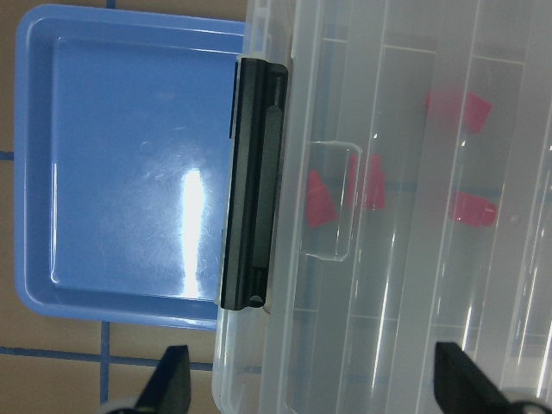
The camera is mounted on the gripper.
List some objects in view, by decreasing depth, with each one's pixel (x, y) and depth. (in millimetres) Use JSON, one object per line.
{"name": "blue plastic tray", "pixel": [123, 144], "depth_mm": 446}
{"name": "pink plastic piece", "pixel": [321, 210], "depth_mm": 419}
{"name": "black plastic clip", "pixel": [260, 93], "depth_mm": 269}

